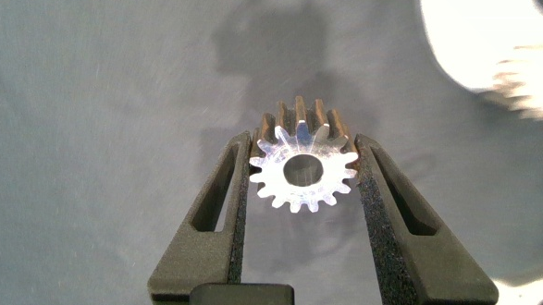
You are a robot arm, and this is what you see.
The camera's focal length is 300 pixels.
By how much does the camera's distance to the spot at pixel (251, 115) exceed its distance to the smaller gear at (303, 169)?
approximately 67 mm
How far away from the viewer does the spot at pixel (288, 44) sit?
approximately 168 mm
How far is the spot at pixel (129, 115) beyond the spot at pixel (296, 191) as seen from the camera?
approximately 62 mm
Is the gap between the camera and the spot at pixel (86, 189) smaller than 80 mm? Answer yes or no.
no
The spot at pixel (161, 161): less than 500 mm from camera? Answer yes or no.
yes
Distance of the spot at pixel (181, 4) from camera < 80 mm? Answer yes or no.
no
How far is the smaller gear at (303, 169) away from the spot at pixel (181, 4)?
approximately 113 mm
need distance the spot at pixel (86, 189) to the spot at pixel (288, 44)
approximately 159 mm
